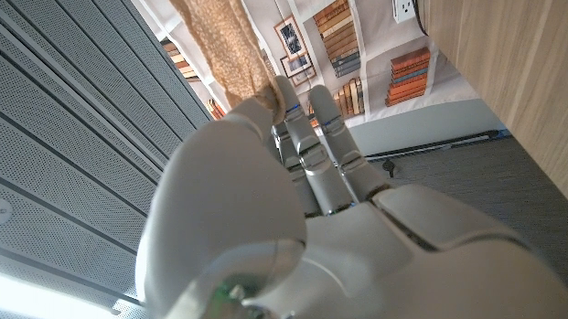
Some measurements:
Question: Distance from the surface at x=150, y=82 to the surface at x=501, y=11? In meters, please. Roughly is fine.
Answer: 1.73

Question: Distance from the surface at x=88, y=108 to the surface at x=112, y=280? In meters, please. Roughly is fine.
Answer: 0.87

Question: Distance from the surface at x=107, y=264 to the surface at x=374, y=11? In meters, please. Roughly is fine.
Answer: 1.57

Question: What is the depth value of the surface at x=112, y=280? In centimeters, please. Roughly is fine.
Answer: 103

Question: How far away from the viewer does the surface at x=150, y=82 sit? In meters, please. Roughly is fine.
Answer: 1.44

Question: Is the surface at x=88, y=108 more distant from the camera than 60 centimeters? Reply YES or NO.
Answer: YES

